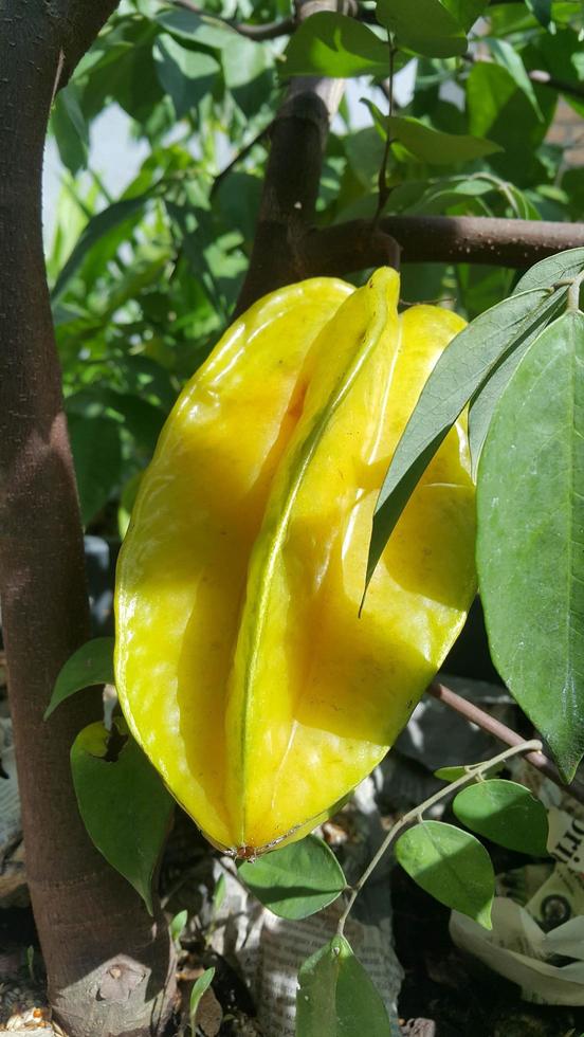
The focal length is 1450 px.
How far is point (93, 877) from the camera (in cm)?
34.9
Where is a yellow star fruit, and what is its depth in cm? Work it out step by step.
Position in the image: (290, 561)
Opposite edges: (231, 849), (349, 286)
Size in pixels = sqrt((349 - 231)^2 + (849 - 286)^2) = 575 px
Actual size ≈ 11.6 cm
Depth = focal length * actual size / size in pixels = 1450 * 11.6 / 575 = 29.3 cm
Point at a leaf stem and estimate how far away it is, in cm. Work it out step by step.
Position in the image: (423, 806)
Opposite edges: (336, 927), (537, 739)
Size in pixels = sqrt((537 - 336)^2 + (927 - 739)^2) = 275 px
Actual size ≈ 6.1 cm
Depth = focal length * actual size / size in pixels = 1450 * 6.1 / 275 = 32.2 cm
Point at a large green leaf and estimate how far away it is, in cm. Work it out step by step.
Position in the image: (452, 399)
Opposite edges: (367, 579), (534, 289)
Size in pixels = sqrt((534 - 367)^2 + (579 - 289)^2) = 335 px
Actual size ≈ 5.8 cm
Depth = focal length * actual size / size in pixels = 1450 * 5.8 / 335 = 25.1 cm
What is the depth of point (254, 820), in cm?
27.1
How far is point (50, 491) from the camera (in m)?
0.339
